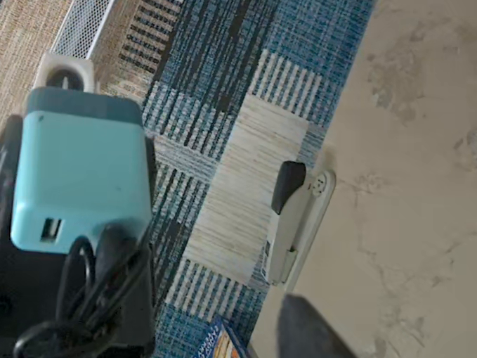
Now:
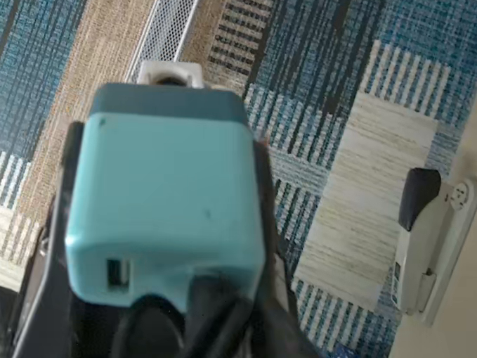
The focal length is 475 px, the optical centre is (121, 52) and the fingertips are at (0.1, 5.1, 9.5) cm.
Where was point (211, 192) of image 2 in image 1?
[120, 174]
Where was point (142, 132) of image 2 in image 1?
[72, 128]
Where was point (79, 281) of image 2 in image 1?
[20, 235]
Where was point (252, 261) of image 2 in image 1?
[143, 217]
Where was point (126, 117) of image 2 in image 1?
[59, 115]
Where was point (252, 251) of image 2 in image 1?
[144, 212]
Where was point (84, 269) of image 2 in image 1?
[27, 225]
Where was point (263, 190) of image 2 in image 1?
[151, 176]
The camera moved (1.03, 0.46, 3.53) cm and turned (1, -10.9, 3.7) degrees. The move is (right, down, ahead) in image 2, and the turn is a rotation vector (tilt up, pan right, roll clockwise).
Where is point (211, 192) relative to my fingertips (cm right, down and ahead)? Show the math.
Same point in image 1: (120, 174)
Lens distortion: small, but non-square pixels can throw off triangulation
Depth by eye ≈ 9.4 cm
Right of the camera ≈ 1.8 cm
Down from the camera ≈ 2.6 cm
Offset = (right, down, depth) - fingertips = (1.8, 2.6, 9.4) - (0.1, 5.1, 9.5) = (1.7, -2.5, -0.1) cm
Is that point where the fingertips would close? no
